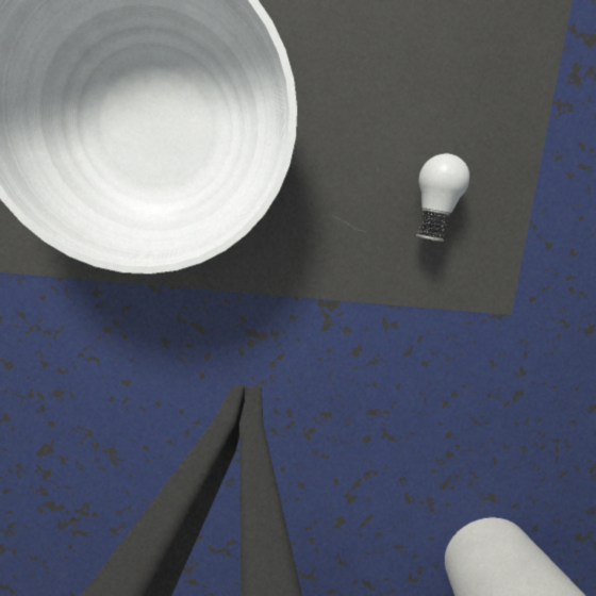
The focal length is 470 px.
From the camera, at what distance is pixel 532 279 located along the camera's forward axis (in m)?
0.252

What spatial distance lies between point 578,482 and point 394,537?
11.4cm

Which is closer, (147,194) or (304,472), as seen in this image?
(147,194)

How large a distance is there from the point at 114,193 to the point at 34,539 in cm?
19.9

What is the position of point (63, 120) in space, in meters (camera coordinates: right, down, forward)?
(-0.106, -0.080, 0.213)

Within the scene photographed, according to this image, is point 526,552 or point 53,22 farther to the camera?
point 526,552

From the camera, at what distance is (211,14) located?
0.199 m

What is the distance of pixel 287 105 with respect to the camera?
7.45 inches

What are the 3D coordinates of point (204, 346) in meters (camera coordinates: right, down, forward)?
(-0.049, 0.025, 0.248)

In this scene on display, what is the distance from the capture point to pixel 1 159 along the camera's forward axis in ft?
0.631

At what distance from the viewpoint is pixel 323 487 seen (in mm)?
269

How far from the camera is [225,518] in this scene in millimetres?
269

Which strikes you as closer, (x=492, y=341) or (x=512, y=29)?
(x=512, y=29)

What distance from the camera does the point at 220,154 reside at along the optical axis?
22.4cm

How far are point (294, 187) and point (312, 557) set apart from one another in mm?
212

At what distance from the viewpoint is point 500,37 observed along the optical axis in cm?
22.5

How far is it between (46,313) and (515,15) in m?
0.271
